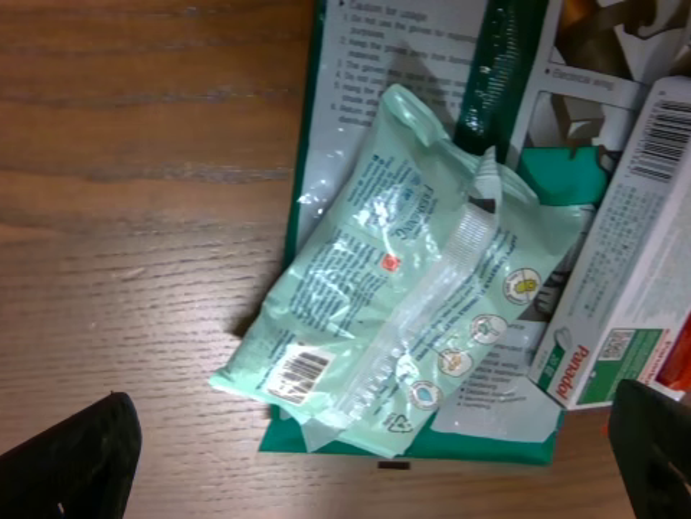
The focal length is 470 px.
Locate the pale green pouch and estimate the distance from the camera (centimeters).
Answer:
[398, 274], 15.6 centimeters

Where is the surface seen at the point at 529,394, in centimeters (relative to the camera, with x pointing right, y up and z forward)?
(8.2, -6.0, 20.4)

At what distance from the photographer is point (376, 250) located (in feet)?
0.502

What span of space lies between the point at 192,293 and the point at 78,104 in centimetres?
8.0

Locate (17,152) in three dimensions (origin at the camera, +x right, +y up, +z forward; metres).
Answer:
(-0.117, 0.038, 0.171)

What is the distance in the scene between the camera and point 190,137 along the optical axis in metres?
0.172

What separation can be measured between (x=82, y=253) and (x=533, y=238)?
167 millimetres

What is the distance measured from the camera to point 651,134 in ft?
0.500

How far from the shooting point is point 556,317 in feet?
0.594

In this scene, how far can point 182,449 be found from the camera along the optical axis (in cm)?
22.0

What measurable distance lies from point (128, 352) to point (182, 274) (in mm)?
44

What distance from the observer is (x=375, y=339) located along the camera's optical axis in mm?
168

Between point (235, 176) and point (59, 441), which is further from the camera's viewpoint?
point (235, 176)

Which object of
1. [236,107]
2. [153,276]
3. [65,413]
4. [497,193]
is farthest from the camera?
[65,413]

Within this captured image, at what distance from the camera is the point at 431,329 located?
163 mm

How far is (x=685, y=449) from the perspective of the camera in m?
0.071

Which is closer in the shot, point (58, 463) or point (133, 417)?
point (58, 463)

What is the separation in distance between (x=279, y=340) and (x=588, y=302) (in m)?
0.114
